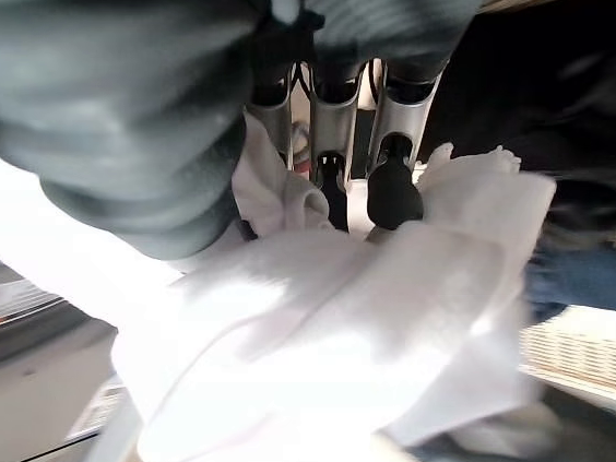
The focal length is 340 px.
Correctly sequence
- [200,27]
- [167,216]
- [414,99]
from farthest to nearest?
[414,99]
[167,216]
[200,27]

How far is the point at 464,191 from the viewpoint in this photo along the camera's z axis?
0.113 m

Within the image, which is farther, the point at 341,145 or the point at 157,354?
the point at 341,145

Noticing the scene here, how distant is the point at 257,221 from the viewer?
107 millimetres

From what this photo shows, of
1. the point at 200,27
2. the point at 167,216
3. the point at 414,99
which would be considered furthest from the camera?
the point at 414,99

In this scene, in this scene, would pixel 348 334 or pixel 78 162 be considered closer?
pixel 78 162

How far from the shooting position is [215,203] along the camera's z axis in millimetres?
81

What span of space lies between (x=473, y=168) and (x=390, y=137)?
29mm

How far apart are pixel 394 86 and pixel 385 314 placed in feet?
0.229

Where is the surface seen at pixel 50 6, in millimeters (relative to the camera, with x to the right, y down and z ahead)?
(-30, -27, 41)

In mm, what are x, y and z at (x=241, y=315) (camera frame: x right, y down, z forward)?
(-17, 21, 85)

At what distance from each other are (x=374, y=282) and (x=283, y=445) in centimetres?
5.0

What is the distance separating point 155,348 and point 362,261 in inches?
2.38

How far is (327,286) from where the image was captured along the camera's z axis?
8.7 centimetres

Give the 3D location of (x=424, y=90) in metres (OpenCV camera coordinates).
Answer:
(0.035, -0.043, 0.112)

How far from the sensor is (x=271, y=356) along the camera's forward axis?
82 millimetres

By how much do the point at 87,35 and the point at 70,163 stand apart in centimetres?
2.5

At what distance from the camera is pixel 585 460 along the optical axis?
0.513 ft

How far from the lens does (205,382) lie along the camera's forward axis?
0.274 ft

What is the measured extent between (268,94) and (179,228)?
5.8 cm

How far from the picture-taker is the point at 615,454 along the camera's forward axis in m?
0.160

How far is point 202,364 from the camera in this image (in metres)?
0.084
